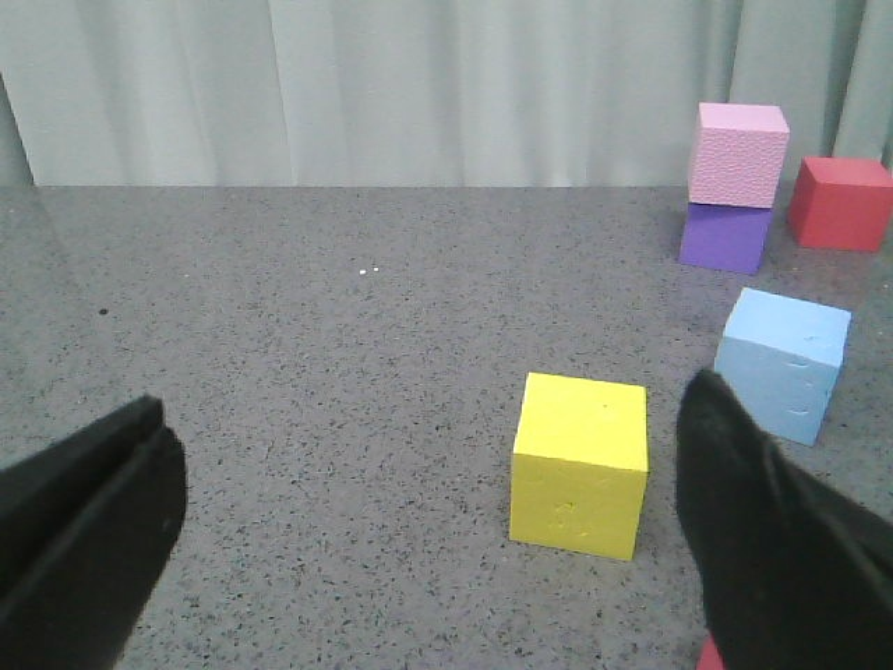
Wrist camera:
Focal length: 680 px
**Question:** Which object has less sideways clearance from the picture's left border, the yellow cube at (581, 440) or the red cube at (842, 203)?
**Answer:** The yellow cube

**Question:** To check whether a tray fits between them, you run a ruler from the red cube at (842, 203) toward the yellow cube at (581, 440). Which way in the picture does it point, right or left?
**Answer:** Left

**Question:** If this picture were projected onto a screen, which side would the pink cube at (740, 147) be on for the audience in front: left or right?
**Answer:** Right

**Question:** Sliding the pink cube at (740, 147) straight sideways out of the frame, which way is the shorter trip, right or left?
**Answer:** Right

